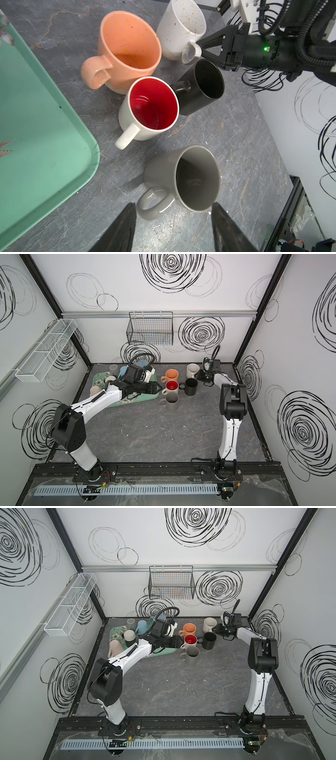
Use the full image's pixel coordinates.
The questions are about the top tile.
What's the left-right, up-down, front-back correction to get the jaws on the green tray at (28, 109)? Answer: 200 mm to the left; 22 mm up; 127 mm forward.
